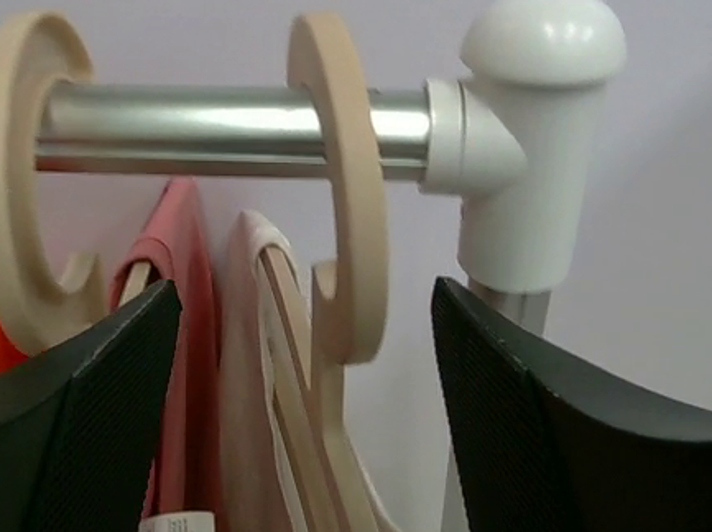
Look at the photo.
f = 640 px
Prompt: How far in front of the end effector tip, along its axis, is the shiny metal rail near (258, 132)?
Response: 1.8 centimetres

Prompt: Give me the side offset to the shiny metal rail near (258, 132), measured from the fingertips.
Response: 0.9 centimetres to the left

